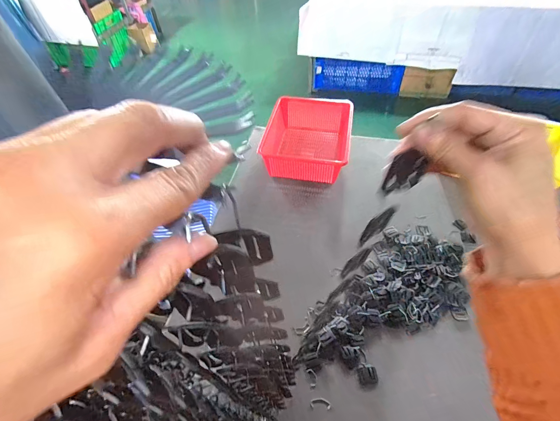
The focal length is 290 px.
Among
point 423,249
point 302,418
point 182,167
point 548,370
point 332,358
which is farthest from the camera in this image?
point 423,249

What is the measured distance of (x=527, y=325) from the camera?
0.20m

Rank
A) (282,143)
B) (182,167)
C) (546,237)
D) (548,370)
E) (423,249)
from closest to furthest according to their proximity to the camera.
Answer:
(182,167), (546,237), (548,370), (423,249), (282,143)

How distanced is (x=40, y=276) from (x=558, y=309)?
26.6 cm

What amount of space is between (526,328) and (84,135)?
0.897 ft

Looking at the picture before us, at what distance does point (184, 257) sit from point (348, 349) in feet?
2.27

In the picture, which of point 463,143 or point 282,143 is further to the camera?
point 282,143

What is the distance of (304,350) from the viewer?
0.68 metres

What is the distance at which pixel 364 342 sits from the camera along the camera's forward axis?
0.70 m

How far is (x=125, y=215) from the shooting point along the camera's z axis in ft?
0.26

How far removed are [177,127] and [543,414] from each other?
30.7 cm

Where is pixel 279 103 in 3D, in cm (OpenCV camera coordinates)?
(-0.1, -47.1, 126.3)

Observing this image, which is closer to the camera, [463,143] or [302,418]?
[463,143]

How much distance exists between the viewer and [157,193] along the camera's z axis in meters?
0.09

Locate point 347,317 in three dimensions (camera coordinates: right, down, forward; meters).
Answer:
(0.173, 0.275, 0.737)

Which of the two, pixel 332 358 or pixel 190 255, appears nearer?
pixel 190 255

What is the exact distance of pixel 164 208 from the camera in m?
0.09

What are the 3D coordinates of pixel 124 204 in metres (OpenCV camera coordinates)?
(-0.044, -0.002, 0.081)

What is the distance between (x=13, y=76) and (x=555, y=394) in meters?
0.37

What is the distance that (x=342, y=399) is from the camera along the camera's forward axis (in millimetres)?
633

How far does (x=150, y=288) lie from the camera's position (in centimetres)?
9.9

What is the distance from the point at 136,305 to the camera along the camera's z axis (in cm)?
9.4

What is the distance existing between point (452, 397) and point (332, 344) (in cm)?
27.3
